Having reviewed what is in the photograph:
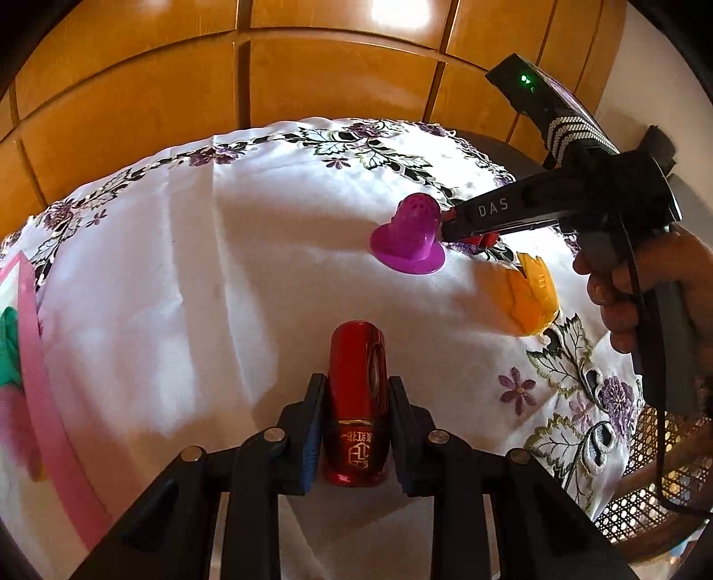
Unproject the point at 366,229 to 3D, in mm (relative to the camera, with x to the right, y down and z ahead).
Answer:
(8, -61, 199)

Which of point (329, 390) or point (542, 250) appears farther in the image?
point (542, 250)

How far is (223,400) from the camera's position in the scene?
10.9 cm

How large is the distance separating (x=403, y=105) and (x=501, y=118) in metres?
0.36

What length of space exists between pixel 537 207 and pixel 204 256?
0.19 metres

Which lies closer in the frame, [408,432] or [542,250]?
[408,432]

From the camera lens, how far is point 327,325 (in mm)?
145

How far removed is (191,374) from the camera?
11.3 centimetres

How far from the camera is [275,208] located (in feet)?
0.65

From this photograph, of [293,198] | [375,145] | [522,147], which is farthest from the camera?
[522,147]

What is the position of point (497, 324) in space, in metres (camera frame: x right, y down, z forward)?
(0.094, 0.008, 0.163)

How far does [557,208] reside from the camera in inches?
3.45

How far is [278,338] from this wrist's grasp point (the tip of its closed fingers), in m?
0.04

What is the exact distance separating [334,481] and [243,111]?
1.545ft

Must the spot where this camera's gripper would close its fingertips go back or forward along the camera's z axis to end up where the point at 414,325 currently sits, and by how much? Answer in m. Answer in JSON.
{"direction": "forward", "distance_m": 0.023}

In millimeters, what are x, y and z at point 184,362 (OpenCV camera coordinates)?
(-84, 25, 115)

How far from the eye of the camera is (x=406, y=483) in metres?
0.07

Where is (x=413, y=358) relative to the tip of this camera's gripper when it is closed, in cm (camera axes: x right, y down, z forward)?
(3.1, -1.1, 1.0)

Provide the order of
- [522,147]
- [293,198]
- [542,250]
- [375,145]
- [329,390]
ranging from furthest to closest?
[522,147] → [375,145] → [542,250] → [293,198] → [329,390]

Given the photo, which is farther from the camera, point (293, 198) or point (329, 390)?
point (293, 198)

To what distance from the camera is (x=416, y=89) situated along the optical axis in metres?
0.41

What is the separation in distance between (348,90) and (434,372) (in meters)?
0.48

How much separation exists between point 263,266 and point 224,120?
339 millimetres

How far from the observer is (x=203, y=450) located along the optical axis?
6.5 centimetres

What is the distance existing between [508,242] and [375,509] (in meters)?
0.24

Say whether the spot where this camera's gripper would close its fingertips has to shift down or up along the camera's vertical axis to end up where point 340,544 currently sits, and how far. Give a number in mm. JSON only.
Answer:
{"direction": "down", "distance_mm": 56}

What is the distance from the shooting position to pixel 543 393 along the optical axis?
13.4cm
